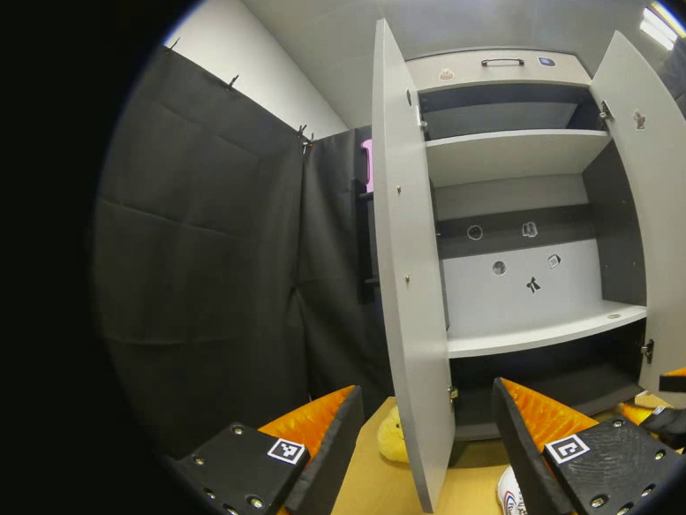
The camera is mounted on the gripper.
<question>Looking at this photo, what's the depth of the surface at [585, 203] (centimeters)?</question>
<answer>Around 52.8 cm.</answer>
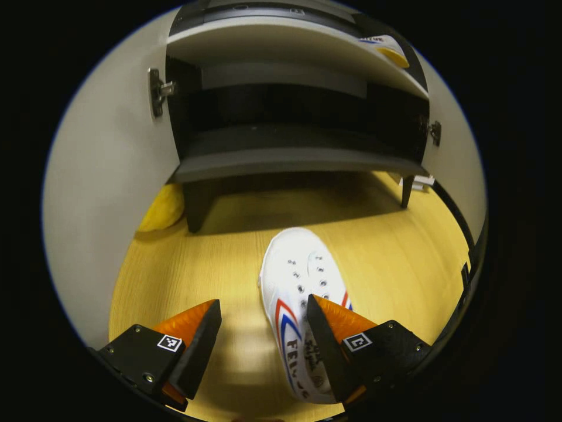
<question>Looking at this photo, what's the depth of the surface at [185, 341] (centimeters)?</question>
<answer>Around 6.8 cm.</answer>
